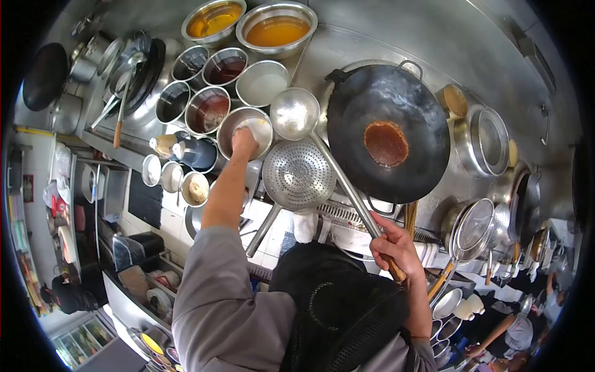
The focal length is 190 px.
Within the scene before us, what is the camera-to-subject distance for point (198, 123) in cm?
60.4

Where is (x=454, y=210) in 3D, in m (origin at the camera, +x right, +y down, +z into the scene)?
(0.657, 0.109, 0.591)

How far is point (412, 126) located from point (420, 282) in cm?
52.9

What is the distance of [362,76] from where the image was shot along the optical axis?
1.693ft

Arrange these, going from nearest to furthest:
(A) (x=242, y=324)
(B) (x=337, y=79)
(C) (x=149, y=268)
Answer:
(A) (x=242, y=324) → (B) (x=337, y=79) → (C) (x=149, y=268)

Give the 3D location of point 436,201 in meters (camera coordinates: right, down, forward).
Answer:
(0.609, 0.076, 0.672)

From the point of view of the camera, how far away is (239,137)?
21.09 inches

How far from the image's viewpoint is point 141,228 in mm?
1468

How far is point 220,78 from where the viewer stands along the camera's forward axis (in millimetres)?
1832

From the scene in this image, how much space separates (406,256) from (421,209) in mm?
504

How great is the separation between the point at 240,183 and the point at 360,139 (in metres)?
0.414

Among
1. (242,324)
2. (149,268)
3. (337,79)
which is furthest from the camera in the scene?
(149,268)

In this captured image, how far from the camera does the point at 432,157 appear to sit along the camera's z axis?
543 millimetres

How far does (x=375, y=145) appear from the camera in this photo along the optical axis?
1.996 feet

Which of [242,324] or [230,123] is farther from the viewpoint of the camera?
[230,123]

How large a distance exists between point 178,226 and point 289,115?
5.563 ft

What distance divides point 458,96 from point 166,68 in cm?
132.8

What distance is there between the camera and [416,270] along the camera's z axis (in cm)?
30.3

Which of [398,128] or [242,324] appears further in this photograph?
[398,128]

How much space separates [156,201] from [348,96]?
1852 mm

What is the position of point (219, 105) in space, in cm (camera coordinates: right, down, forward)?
(-27.3, -27.8, 59.3)

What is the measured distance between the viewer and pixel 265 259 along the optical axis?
147.3 cm

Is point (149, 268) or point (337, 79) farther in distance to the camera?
point (149, 268)
